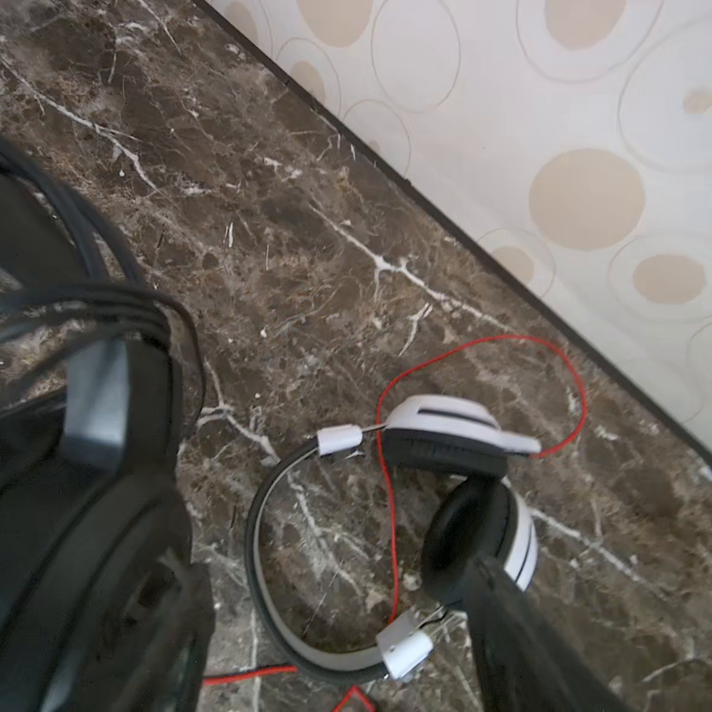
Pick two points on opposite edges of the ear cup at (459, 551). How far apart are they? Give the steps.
True size ≈ 9.3 cm
Endpoints: (431, 597), (502, 484)
Size in pixels = √((502 − 431)² + (597 − 484)²) = 133 px
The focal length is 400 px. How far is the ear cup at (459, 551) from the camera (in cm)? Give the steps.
Distance = focal length × true size ÷ size in pixels = 400 × 9.3 ÷ 133 = 28.0 cm
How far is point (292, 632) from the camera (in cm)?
31.0
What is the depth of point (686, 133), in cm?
31.7
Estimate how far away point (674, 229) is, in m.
0.365
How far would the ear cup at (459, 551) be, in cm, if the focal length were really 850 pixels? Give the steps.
Distance = focal length × true size ÷ size in pixels = 850 × 9.3 ÷ 133 = 59.4 cm
